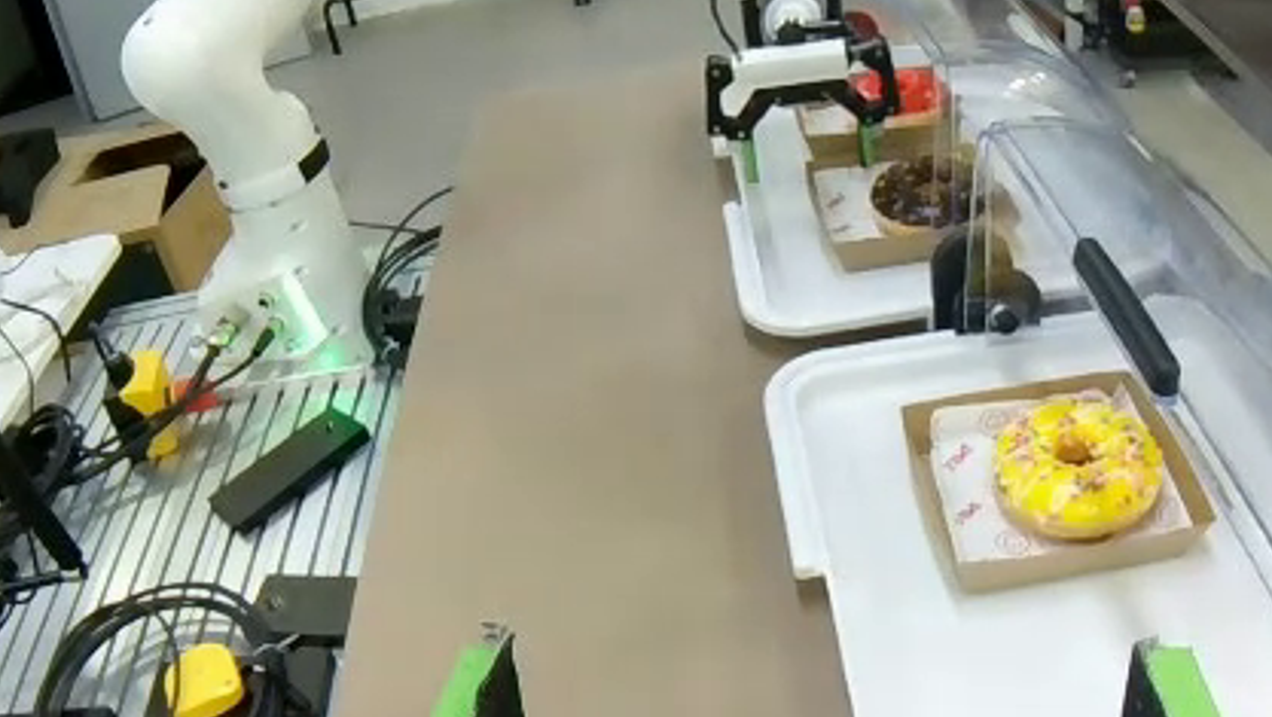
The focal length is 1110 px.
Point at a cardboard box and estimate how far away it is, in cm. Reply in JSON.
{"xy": [1038, 559], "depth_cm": 55.0}
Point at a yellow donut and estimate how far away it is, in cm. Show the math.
Position in the image: (1081, 468)
Edge pixels: (995, 468), (1163, 468)
Size in pixels = 1163 - 995 = 168 px
Real size ≈ 9.2 cm
Depth = focal length * real size / size in pixels = 1110 * 9.2 / 168 = 60.8 cm
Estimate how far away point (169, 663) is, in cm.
73.2
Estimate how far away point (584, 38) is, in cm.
350.7
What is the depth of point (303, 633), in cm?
75.5
